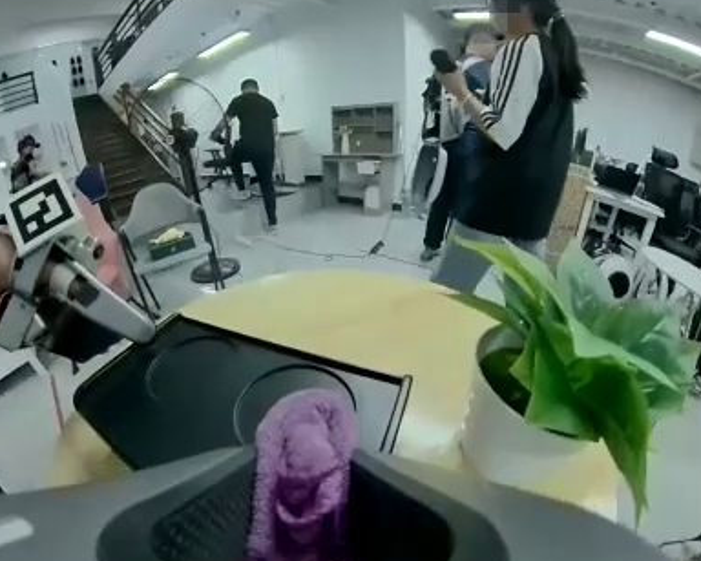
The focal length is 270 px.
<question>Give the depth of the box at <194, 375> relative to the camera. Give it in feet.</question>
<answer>approx. 0.6 ft</answer>
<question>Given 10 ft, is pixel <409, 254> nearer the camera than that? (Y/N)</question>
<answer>Y</answer>
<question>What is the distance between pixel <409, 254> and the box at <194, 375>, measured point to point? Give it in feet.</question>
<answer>approx. 7.7 ft</answer>
